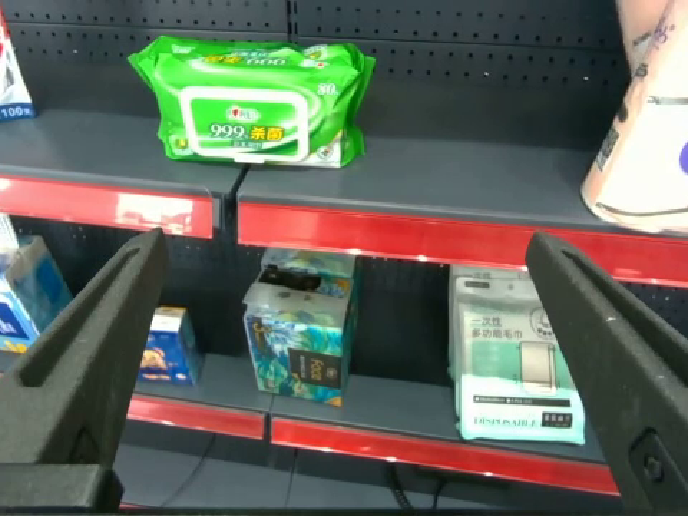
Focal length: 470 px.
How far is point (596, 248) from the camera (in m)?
0.403
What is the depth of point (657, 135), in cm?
34.9
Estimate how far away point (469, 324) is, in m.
0.697
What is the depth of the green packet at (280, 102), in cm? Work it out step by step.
Actual size ≈ 18.4 cm
Opposite edges: (156, 97), (358, 106)
Size in pixels = √((358 − 156)² + (106 − 97)²) = 202 px
Depth = focal length × actual size / size in pixels = 470 × 18.4 / 202 = 42.8 cm
